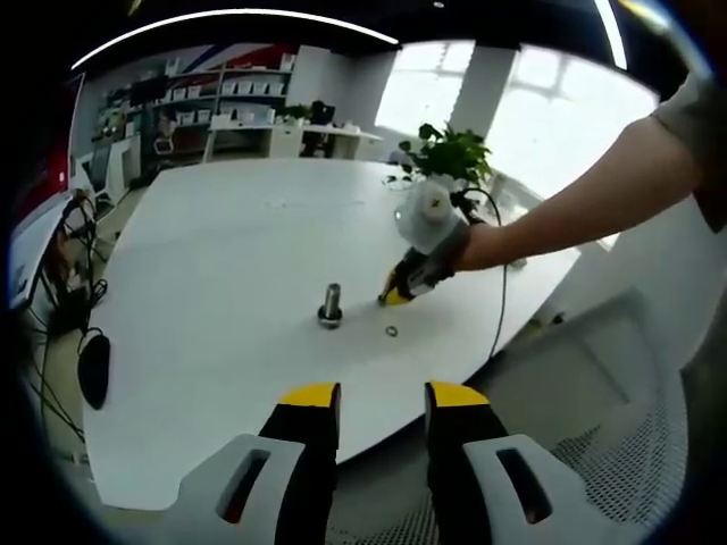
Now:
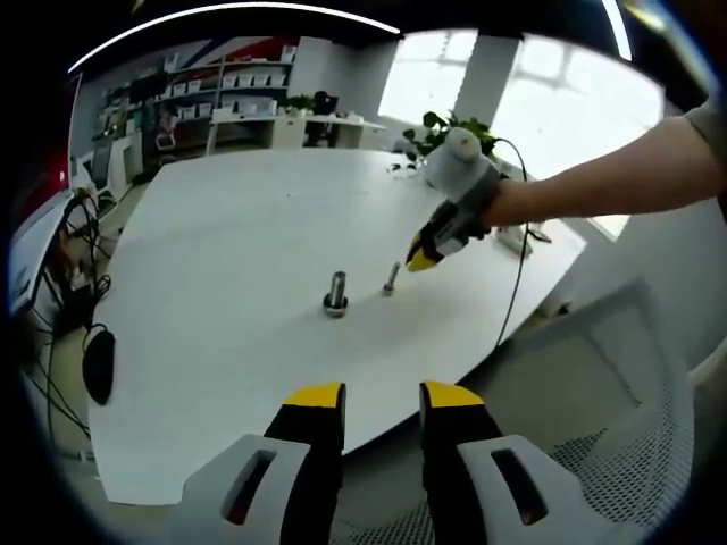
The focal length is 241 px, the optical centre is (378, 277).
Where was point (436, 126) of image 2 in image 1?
[432, 138]
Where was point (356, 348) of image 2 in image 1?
[350, 358]
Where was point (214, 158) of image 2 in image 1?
[211, 165]
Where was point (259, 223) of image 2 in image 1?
[255, 232]
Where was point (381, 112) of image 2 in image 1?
[377, 123]
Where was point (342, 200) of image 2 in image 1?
[337, 211]
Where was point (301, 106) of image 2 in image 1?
[299, 115]
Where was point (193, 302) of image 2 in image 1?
[189, 310]
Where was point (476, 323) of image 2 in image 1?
[469, 333]
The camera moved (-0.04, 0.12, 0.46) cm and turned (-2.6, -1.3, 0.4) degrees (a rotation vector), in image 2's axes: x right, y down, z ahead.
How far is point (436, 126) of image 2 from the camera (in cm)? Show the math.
In image 1: (432, 138)
Lens distortion: too large to triangulate
Depth ≈ 89.2 cm
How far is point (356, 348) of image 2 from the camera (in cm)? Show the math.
In image 1: (350, 358)
Lens distortion: small
Corrected for the turn = (350, 358) rotated by (2.6, 1.3, -0.4) degrees = (356, 346)
Parallax in y = 346 − 348 = -2 px, too small to triangulate
Depth ≈ 31.0 cm
